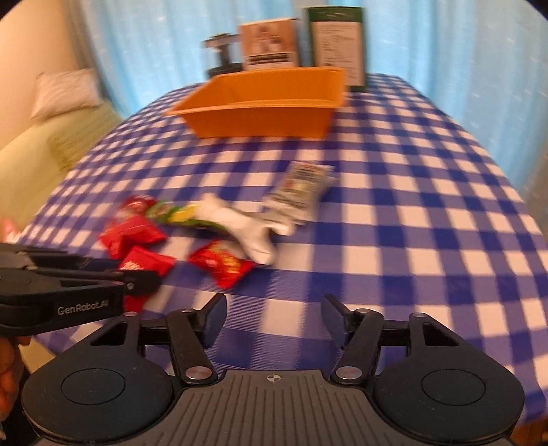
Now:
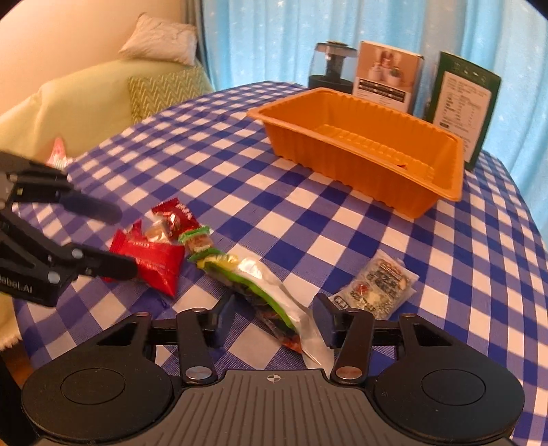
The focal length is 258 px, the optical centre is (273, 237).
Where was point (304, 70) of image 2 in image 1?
[200, 69]
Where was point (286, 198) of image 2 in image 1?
[215, 161]
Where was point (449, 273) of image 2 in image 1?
[361, 160]
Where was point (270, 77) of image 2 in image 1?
[173, 86]
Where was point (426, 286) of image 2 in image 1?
[344, 173]
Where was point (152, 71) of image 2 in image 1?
[66, 123]
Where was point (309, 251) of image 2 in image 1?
[243, 184]
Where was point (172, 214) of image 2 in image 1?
[137, 202]
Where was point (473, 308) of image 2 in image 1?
[391, 175]
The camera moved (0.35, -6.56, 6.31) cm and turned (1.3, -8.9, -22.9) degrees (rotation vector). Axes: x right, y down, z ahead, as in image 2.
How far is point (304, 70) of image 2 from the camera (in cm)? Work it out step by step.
Match in image 1: (200, 69)
Lens distortion: too large to triangulate
Depth by eye ~ 89.2 cm
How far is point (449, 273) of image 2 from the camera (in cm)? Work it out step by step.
Match in image 1: (361, 160)
Lens distortion: too large to triangulate
Depth by eye ~ 21.0 cm
